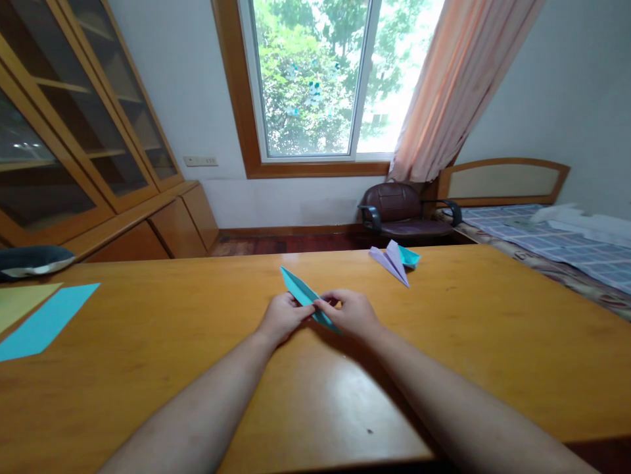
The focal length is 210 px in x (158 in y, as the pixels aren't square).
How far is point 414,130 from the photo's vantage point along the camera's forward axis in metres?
1.478

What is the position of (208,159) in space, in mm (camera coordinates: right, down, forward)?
(-814, -777, 1490)

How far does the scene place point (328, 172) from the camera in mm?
1733

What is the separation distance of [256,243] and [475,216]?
5.922ft

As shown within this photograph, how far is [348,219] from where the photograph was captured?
202.0cm

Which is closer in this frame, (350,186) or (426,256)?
(426,256)

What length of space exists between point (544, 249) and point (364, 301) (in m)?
1.483

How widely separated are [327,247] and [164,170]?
5.030 ft

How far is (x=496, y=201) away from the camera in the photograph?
183.5cm

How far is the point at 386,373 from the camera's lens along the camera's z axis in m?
0.306

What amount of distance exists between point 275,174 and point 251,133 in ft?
1.327

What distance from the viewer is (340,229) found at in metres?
2.085

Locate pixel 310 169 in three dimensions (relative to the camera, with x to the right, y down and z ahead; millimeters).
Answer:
(-47, -732, 1683)

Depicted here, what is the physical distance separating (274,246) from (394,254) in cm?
141.8

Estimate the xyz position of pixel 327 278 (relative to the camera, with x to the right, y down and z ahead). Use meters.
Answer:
(0.029, 0.148, 0.555)

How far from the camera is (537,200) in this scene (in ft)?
6.164

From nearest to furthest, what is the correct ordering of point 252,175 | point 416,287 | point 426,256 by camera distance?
point 416,287, point 426,256, point 252,175

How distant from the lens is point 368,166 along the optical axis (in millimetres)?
1736

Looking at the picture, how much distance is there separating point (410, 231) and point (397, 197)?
0.481 m

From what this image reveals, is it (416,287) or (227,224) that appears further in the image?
(227,224)

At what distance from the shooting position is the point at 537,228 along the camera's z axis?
1.495 meters

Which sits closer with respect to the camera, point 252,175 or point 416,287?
point 416,287

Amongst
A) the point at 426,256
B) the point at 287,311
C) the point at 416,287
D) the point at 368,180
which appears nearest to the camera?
the point at 287,311
